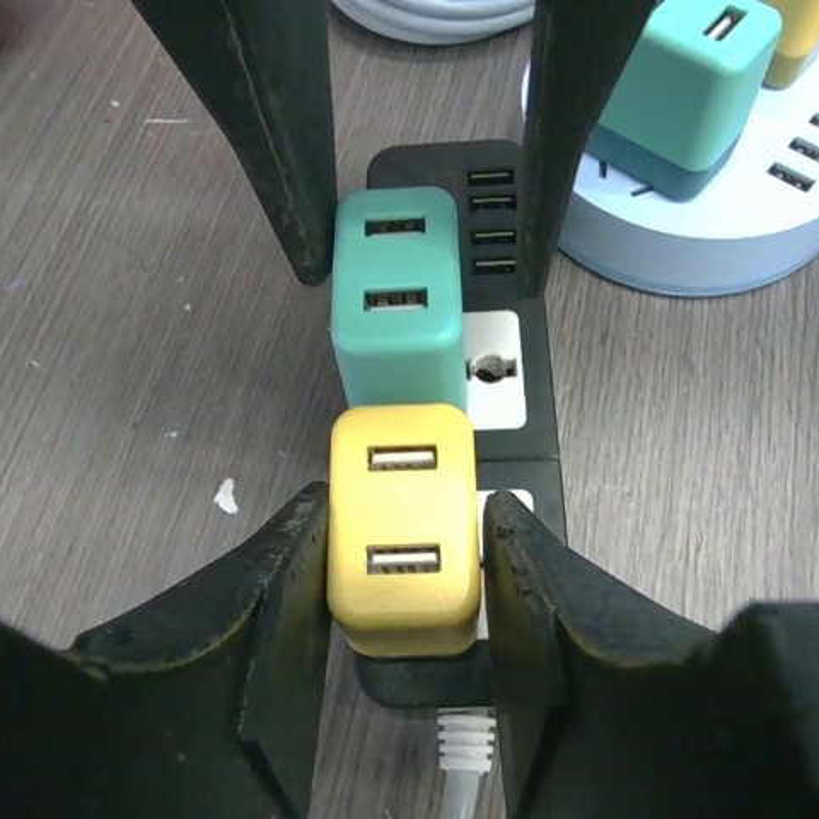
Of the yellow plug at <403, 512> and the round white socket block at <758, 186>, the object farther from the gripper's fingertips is the round white socket block.
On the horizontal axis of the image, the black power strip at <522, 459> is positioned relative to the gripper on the right.
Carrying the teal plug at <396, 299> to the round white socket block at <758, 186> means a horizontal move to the right in the frame.
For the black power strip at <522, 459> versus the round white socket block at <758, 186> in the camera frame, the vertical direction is down.
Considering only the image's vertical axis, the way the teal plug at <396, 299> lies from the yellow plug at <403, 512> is up.
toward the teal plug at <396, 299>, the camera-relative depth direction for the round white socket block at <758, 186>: closer
